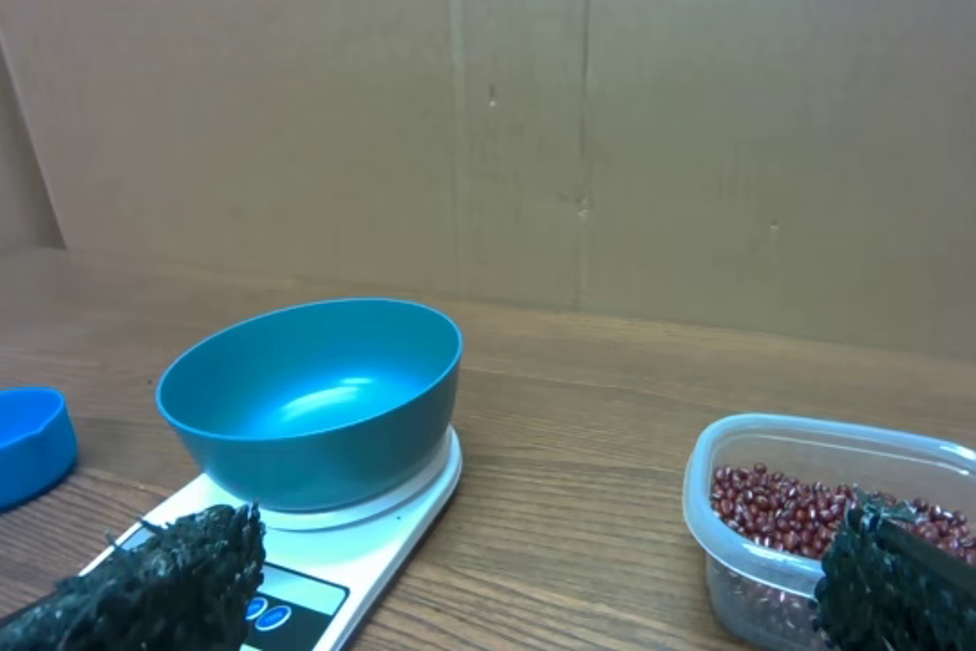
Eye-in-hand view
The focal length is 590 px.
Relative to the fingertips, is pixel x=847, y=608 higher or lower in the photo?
lower

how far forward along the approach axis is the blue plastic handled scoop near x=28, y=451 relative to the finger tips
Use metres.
0.227

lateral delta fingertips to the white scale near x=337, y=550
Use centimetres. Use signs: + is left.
+11.6

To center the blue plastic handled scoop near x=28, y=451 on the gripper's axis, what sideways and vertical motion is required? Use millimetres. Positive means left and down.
(+334, +156)

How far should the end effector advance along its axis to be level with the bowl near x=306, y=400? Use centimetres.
27.3

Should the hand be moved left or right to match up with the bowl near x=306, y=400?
left

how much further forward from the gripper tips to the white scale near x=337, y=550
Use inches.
6.3

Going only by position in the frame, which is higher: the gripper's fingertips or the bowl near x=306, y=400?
the bowl near x=306, y=400

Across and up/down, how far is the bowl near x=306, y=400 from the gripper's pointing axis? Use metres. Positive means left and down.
(+0.172, +0.146)

